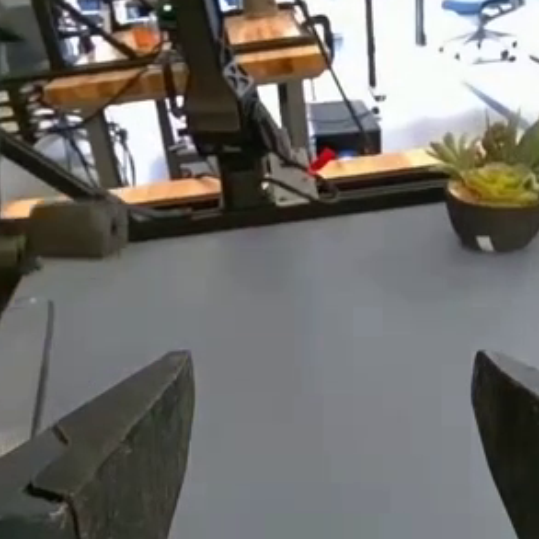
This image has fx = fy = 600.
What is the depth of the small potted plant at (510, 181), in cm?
59.5
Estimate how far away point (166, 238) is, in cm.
72.8
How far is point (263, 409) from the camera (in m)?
0.435
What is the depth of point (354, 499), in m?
0.356
